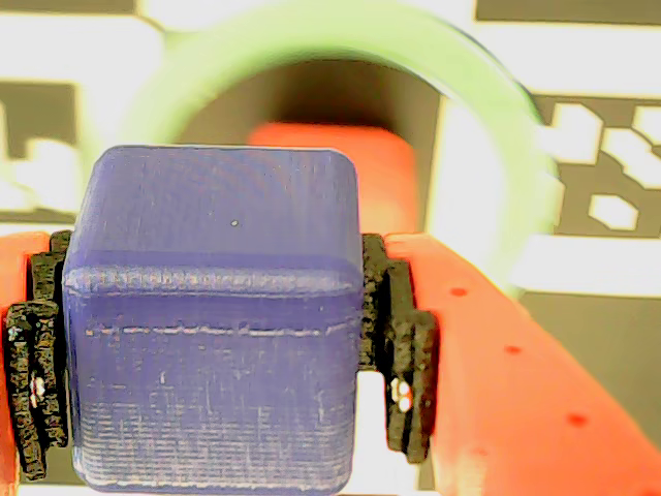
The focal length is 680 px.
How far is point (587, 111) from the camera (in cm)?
27.4
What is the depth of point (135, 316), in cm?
9.9
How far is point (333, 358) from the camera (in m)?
0.104
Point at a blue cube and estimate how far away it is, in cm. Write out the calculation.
Position in the image: (212, 278)
Edges: (66, 318), (360, 322)
Span in pixels = sqrt((360 - 66)^2 + (322 - 318)^2) = 294 px
True span ≈ 4.4 cm
Depth = focal length * true span / span in pixels = 680 * 4.4 / 294 = 10.2 cm
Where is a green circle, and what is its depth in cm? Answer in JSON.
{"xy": [388, 33], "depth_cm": 26.4}
